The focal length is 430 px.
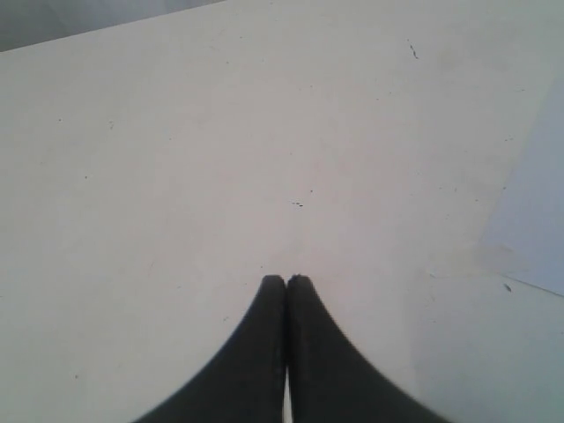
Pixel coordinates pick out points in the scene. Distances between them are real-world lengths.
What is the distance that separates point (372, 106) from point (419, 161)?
89 mm

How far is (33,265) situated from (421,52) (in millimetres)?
406

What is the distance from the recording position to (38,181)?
1.428ft

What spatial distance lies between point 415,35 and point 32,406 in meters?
0.467

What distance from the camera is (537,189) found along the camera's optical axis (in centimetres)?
29.0

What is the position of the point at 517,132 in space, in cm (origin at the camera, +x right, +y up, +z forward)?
(18.0, 4.5, 33.3)

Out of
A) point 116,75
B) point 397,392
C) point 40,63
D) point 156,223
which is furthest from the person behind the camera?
point 40,63

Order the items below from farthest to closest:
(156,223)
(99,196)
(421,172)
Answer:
(99,196)
(156,223)
(421,172)

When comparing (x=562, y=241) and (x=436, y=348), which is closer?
(x=436, y=348)

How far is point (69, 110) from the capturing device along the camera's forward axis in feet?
1.743

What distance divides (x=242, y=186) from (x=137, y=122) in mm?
183

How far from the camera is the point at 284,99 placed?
441 mm

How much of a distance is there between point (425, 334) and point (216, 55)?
0.425 m

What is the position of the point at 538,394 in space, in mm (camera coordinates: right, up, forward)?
(121, -95, 206)

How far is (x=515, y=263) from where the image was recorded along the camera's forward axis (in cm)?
25.4

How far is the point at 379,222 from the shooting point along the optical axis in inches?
11.80

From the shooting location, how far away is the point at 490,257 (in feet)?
0.853

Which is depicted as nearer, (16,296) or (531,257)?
(531,257)

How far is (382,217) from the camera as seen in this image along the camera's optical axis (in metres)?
0.302

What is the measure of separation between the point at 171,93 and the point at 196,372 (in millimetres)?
339

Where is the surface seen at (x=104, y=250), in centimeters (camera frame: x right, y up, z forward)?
(-13.9, -4.6, 34.4)

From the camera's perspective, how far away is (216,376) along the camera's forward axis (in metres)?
0.071
